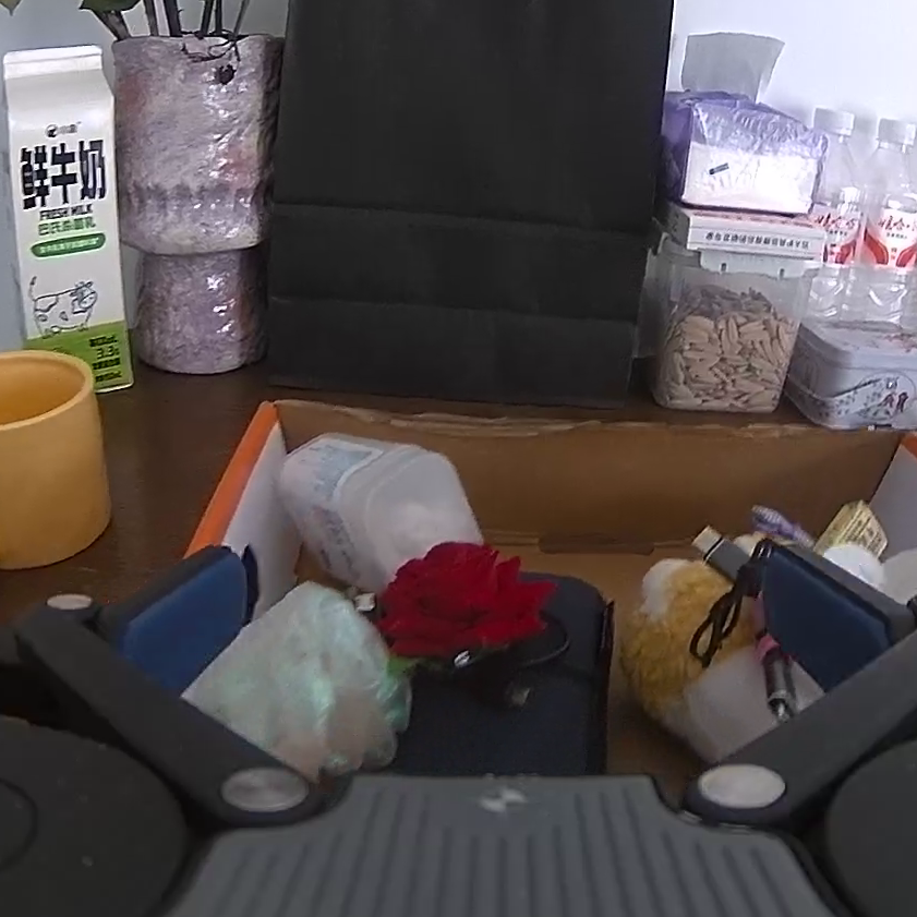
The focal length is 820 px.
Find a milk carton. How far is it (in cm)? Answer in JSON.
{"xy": [59, 98], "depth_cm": 43.7}
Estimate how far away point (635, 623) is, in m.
0.27
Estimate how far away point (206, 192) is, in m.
0.50
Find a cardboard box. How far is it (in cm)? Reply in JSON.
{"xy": [592, 502], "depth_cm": 38.9}
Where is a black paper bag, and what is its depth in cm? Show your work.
Location: (470, 84)
Edges: (282, 82), (659, 116)
Size in pixels = sqrt((659 - 282)**2 + (116 - 82)**2) = 379 px
Actual size ~ 24.4 cm
Distance = focal length * actual size / size in pixels = 820 * 24.4 / 379 = 52.8 cm
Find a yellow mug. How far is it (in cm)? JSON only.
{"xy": [10, 492], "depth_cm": 30.7}
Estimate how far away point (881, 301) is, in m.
0.62
